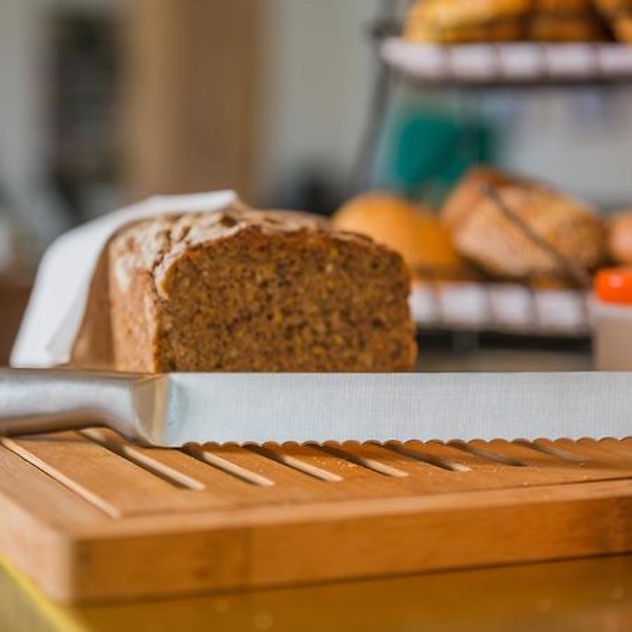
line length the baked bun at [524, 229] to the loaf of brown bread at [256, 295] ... 8 inches
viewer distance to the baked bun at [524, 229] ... 46 inches
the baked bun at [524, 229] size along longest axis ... 4 inches
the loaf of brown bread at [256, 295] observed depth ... 40 inches
